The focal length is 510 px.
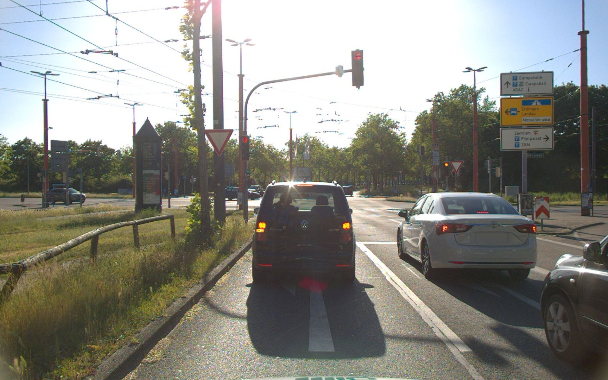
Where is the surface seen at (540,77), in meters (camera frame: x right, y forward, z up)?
(10.04, 22.19, 4.52)

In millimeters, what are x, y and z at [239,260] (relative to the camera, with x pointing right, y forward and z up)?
(-1465, 10812, -1474)

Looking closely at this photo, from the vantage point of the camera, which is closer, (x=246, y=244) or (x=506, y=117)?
(x=246, y=244)

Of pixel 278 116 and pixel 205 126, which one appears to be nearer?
pixel 205 126

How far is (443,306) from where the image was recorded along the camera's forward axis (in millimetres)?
6686

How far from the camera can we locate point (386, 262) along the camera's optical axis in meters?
10.6

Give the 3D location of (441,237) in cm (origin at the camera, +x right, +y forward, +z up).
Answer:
(219, 843, -79)

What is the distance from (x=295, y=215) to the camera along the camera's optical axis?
966 cm

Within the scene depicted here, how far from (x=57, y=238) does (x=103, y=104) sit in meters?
11.3

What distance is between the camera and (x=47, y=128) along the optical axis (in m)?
50.3

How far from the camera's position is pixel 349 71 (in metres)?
17.3

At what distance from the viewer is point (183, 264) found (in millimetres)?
8714

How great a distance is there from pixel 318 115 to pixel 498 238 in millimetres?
29753

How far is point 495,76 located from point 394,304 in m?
18.1

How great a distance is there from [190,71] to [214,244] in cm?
403

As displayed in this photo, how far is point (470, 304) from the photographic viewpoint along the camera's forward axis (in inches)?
280

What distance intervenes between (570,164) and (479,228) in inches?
2559

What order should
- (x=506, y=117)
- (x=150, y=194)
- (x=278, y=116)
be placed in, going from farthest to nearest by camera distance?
(x=278, y=116), (x=150, y=194), (x=506, y=117)

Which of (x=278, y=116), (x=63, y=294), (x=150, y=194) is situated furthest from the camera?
(x=278, y=116)

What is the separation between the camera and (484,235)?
8.22 metres

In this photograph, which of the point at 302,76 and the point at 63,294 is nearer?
the point at 63,294

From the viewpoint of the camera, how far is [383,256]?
11705 mm

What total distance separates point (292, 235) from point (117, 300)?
102 inches
